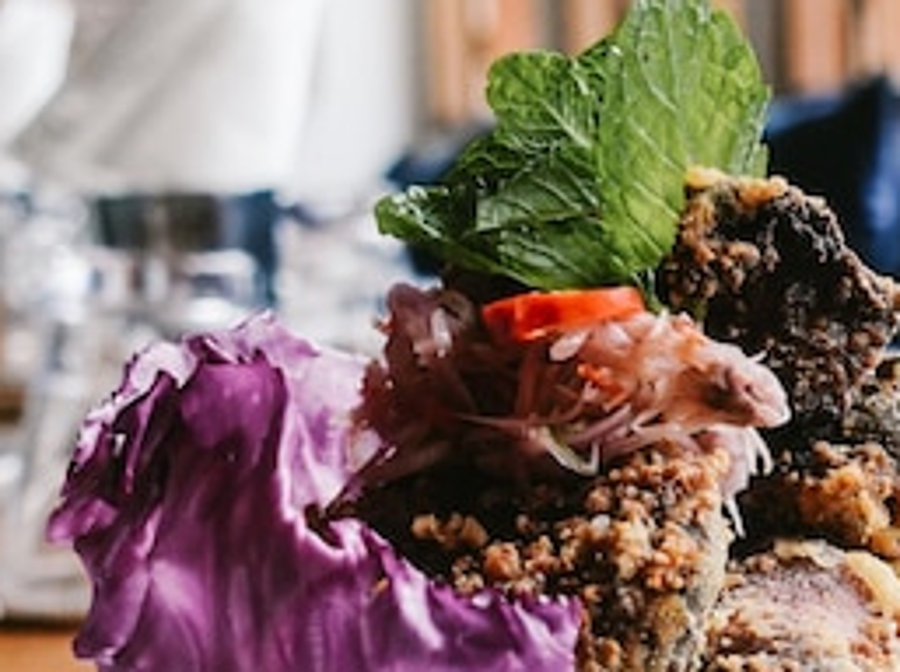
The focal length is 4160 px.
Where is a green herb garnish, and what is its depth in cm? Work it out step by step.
Location: (597, 148)
Endpoints: (439, 260), (744, 40)
Size in pixels = √((744 − 439)² + (260 − 40)²) = 376 px
True size ≈ 5.4 cm
Distance = focal length × true size ÷ size in pixels = 4160 × 5.4 ÷ 376 = 59.7 cm
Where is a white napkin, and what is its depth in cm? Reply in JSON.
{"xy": [204, 50], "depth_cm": 140.0}
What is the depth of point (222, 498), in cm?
56.5
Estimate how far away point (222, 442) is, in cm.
56.7
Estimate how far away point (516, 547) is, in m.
0.574
